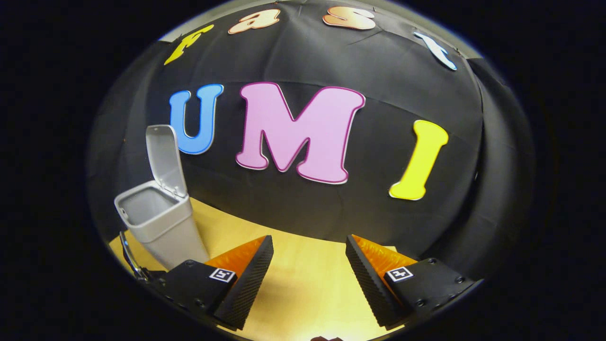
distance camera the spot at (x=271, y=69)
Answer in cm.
32.6

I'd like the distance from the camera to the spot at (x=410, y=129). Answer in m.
0.324

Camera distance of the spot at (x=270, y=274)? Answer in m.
0.366

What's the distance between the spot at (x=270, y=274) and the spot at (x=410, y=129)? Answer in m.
0.629

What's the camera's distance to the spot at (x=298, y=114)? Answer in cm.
35.8

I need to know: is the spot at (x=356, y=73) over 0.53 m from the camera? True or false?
False.

